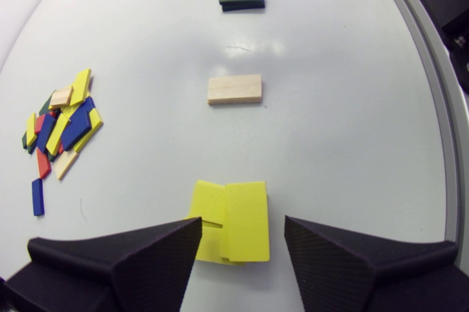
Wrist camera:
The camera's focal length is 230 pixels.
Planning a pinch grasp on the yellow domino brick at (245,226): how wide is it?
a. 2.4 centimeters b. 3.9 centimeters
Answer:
a.
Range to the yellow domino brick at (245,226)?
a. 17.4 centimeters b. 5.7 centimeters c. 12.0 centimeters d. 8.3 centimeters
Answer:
c.
